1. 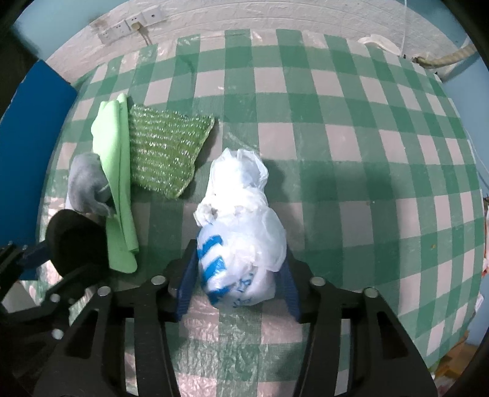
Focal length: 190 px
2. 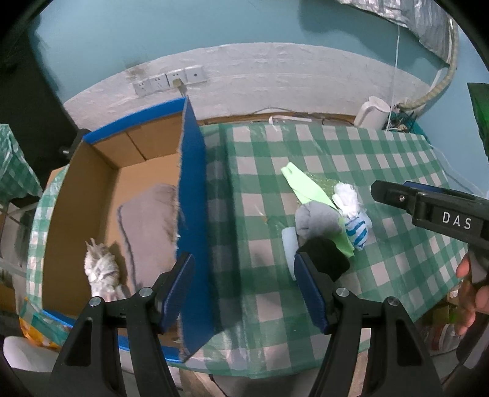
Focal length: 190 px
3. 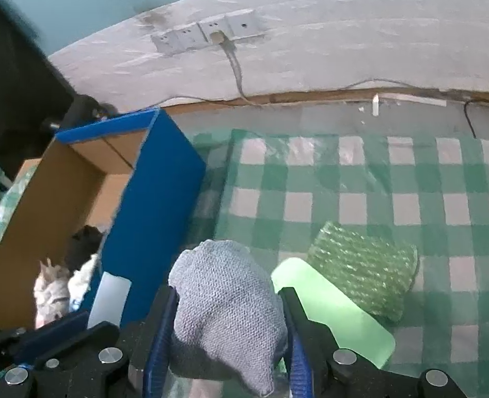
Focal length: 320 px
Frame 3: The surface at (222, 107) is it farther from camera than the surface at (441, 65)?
Yes.

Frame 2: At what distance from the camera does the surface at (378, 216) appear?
About 27.3 centimetres.

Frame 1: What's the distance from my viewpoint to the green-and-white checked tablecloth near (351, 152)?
About 13.7 centimetres.

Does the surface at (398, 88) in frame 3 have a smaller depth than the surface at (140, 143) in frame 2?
No.

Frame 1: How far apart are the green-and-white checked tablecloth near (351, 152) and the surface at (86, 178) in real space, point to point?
About 21.4 centimetres.

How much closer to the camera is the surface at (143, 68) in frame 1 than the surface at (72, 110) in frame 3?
89.7 centimetres.

